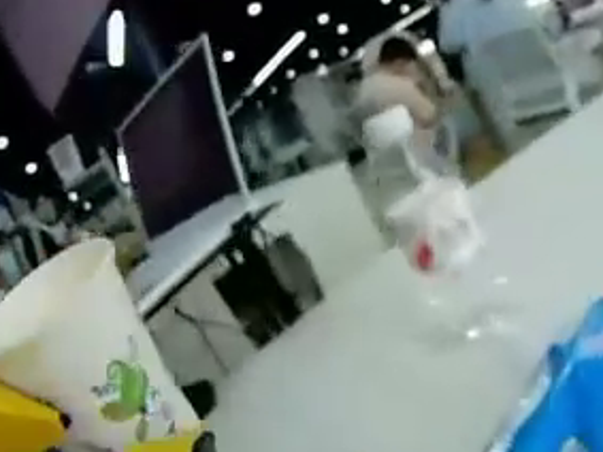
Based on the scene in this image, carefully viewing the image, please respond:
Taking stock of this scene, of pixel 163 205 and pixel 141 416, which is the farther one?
pixel 163 205

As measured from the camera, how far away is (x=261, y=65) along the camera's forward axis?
16.192 ft

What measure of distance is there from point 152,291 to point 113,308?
14.14 inches

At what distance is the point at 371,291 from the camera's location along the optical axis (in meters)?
0.506

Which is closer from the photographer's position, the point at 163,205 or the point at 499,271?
the point at 499,271

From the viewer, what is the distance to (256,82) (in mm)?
4948

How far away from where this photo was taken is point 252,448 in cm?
34.4

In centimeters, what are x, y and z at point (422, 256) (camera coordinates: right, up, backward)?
(8.2, -2.1, -29.9)

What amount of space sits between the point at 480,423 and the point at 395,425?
63 mm

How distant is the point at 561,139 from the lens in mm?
644

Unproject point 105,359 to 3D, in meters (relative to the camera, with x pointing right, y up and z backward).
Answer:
(-0.064, -0.039, -0.128)

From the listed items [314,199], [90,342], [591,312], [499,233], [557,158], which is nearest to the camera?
[90,342]

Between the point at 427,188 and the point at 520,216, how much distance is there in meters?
0.235

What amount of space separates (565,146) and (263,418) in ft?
1.882

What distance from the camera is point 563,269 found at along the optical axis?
316 millimetres

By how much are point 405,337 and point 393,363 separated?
0.033 meters

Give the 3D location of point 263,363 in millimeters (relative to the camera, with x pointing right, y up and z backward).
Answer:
(-49, -150, -490)

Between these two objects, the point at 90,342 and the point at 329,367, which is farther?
the point at 329,367

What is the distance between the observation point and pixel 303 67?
194.35 inches

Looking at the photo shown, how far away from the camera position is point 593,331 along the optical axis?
0.177 metres

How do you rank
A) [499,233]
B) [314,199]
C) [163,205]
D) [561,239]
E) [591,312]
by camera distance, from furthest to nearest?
[314,199], [163,205], [499,233], [561,239], [591,312]

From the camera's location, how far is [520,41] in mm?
1991

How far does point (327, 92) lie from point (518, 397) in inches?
198.12
